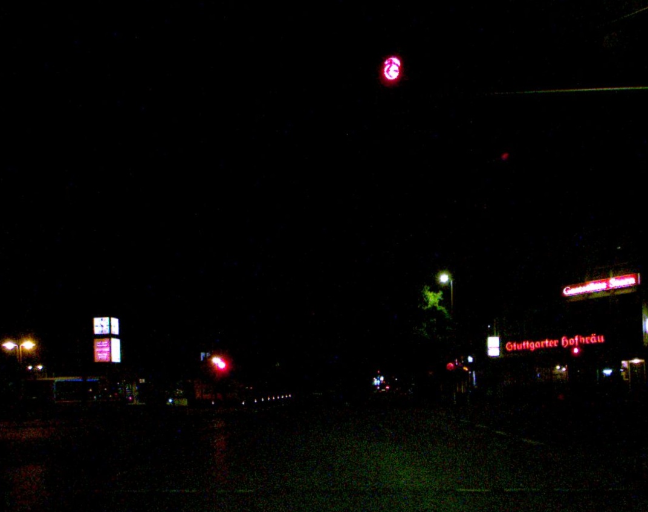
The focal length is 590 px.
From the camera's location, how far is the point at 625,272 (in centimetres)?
3354

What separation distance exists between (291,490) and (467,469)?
11.1 ft

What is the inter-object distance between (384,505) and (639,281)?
30.7 meters

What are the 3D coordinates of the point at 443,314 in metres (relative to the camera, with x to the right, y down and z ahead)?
(8.00, 3.78, 39.03)

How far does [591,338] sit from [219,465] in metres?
29.6

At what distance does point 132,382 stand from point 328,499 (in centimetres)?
5167

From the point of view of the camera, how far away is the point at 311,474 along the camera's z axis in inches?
368

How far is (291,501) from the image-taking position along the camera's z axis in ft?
23.3

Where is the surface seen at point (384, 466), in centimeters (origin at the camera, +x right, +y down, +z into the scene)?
(109, 369, 1008)

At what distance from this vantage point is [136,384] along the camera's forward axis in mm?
52746

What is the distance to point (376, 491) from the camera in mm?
7645

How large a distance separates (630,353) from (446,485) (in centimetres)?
3155

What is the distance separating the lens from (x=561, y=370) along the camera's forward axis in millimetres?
38323

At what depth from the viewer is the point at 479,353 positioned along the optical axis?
50068mm

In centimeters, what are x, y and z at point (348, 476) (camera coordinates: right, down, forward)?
(38, 345, 897)

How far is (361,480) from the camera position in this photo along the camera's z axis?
28.0 ft

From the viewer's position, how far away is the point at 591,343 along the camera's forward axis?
34335mm

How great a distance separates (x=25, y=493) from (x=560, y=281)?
34.6 m
